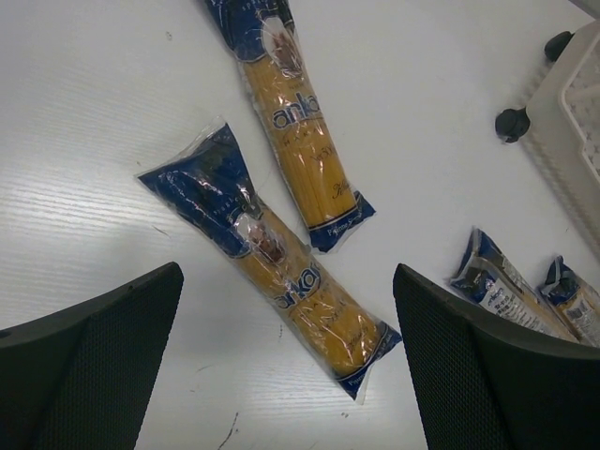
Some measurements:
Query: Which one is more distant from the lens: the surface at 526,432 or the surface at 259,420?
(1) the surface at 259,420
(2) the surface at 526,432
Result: (1) the surface at 259,420
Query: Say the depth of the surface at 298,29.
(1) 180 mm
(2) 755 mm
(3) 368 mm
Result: (3) 368 mm
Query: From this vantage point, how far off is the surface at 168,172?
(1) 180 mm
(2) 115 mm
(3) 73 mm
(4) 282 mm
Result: (4) 282 mm
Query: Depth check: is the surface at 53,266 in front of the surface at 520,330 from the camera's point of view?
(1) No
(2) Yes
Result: (1) No
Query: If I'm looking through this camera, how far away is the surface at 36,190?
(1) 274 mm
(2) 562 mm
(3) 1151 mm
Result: (1) 274 mm
